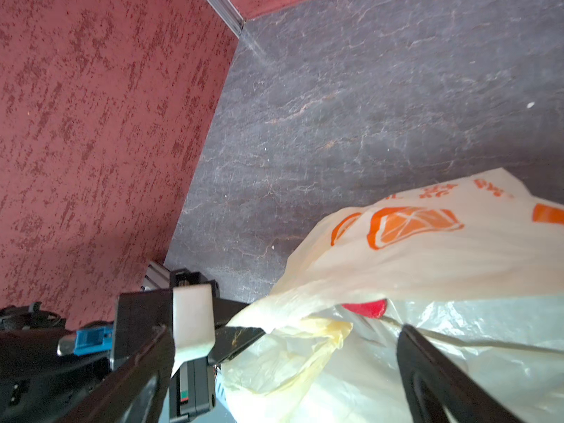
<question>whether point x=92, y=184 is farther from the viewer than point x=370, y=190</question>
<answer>yes</answer>
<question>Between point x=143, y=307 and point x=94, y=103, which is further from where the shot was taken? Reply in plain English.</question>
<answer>Farther: point x=94, y=103</answer>
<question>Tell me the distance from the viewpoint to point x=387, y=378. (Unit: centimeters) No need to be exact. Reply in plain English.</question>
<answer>I'd estimate 30 cm.</answer>
